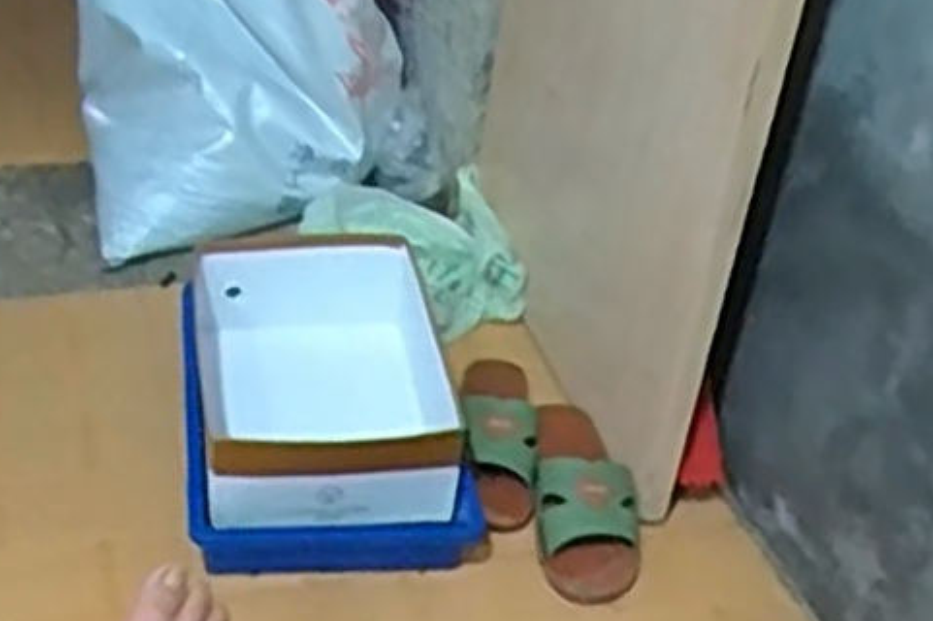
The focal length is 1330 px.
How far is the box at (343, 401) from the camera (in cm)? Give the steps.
Opposite edges: (327, 238), (327, 525)
Physical span: about 27.3 cm
Span in pixels = 525 - 238 = 287 px
Depth = focal length * physical span / span in pixels = 1330 * 27.3 / 287 = 126.5 cm
